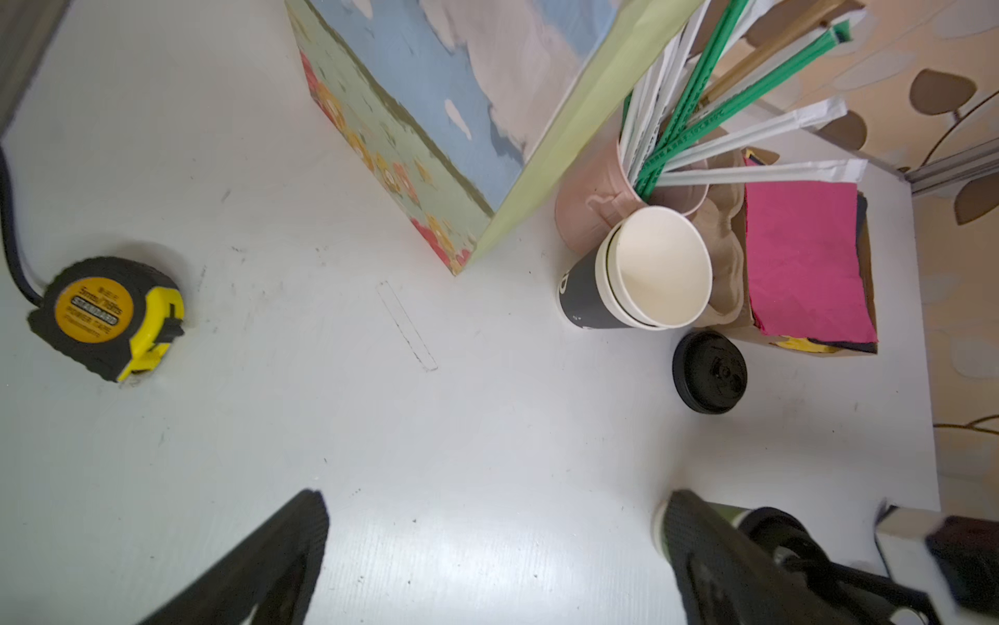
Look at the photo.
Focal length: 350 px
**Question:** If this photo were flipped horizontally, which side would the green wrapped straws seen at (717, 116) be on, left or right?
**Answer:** left

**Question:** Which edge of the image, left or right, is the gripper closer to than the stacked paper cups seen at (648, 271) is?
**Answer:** left

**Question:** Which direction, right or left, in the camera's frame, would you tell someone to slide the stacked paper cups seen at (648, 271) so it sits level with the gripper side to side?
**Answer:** left

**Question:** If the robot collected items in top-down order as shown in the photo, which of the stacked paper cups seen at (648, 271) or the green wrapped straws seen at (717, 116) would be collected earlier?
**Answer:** the green wrapped straws

